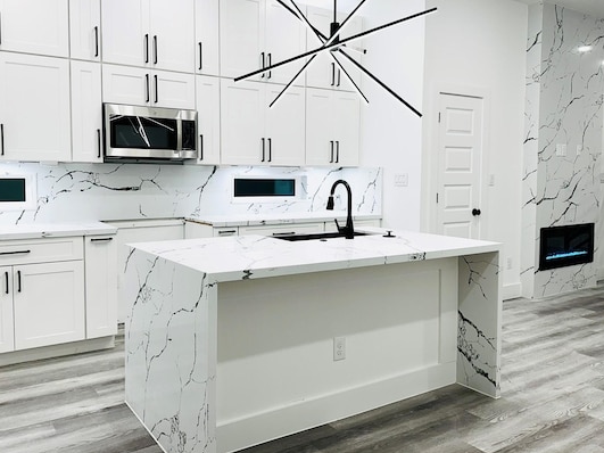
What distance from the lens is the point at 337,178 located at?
5.56 meters

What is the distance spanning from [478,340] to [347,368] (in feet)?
2.87

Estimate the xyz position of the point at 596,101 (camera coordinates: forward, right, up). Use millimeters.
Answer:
(6026, 3316, 1407)

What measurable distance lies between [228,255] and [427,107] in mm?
3017

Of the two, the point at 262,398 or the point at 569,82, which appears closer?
the point at 262,398

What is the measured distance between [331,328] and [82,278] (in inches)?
75.5

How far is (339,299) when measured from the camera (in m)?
2.72

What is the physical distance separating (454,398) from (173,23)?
344 centimetres

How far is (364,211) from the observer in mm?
5389

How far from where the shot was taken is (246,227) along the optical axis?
4.41 m

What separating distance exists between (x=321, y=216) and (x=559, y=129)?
9.29ft

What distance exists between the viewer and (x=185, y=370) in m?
2.23

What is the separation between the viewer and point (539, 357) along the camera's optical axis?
3.78 meters

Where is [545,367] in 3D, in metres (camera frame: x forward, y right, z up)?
(3.60, 1.62, -0.93)

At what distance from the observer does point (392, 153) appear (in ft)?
16.6

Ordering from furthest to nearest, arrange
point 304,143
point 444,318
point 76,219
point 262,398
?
point 304,143, point 76,219, point 444,318, point 262,398

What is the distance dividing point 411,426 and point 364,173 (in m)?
3.14

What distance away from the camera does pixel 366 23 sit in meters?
5.26

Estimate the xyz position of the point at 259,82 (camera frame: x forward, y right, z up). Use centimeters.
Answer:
(470, -38, 130)

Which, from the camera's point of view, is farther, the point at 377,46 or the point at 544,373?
the point at 377,46

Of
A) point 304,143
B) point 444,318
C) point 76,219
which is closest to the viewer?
point 444,318

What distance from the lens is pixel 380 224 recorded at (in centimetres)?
525
